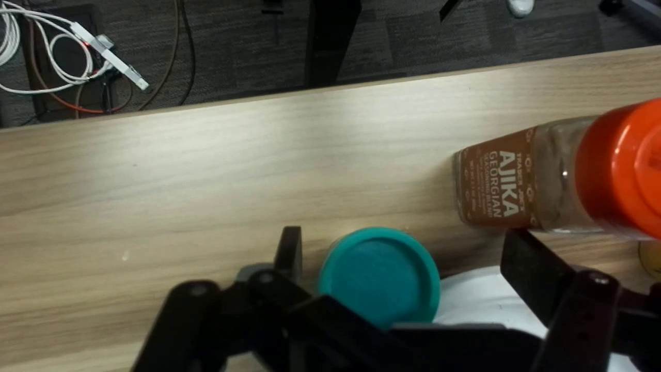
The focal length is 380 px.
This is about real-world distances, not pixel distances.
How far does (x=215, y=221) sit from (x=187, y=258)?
24mm

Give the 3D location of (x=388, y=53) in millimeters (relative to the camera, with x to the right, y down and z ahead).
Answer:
(200, -478, 1346)

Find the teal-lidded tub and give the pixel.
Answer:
[382, 277]

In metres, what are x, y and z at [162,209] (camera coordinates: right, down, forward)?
(-0.089, 0.011, 0.199)

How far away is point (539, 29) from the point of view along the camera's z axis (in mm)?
1407

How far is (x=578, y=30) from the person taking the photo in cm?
142.5

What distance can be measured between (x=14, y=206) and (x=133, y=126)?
0.070 m

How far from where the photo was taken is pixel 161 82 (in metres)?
1.279

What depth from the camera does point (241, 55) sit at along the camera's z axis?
51.37 inches

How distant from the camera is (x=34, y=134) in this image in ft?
0.638

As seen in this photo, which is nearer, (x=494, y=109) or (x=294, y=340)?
(x=294, y=340)

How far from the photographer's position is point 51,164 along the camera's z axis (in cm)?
19.4

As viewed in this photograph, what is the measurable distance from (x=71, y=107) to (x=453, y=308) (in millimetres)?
1441

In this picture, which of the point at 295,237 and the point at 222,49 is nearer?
the point at 295,237

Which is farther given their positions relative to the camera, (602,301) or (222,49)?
(222,49)

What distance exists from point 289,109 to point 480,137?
0.361 ft

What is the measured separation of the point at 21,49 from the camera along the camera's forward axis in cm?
123.6

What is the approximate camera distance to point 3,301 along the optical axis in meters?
0.189
